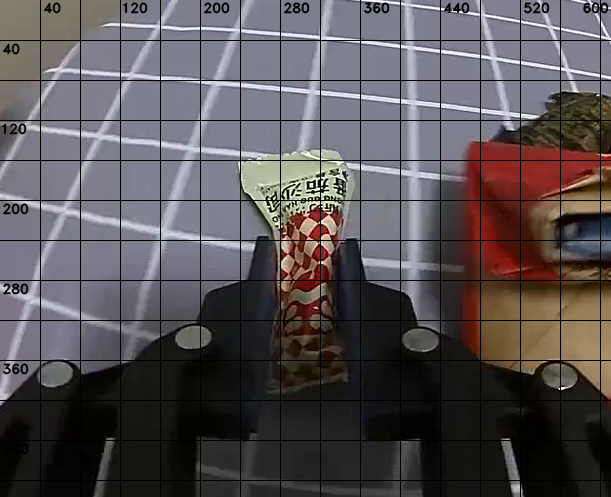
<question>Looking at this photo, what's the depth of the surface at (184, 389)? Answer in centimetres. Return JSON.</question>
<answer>{"estimate_cm": 7.4}</answer>
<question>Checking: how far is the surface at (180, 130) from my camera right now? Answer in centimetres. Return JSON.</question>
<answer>{"estimate_cm": 15.3}</answer>
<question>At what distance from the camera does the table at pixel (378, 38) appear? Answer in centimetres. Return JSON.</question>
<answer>{"estimate_cm": 17.5}</answer>
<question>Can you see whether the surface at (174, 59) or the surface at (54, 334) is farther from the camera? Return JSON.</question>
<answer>{"estimate": "surface at (174, 59)"}</answer>
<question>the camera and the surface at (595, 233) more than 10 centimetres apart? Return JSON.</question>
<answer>{"estimate": false}</answer>
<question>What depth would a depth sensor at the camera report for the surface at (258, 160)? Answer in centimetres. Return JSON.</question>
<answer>{"estimate_cm": 14.5}</answer>
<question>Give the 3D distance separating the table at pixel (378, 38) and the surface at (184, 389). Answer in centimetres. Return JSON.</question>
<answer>{"estimate_cm": 15.9}</answer>
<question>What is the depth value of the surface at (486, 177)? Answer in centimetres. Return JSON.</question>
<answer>{"estimate_cm": 10.5}</answer>
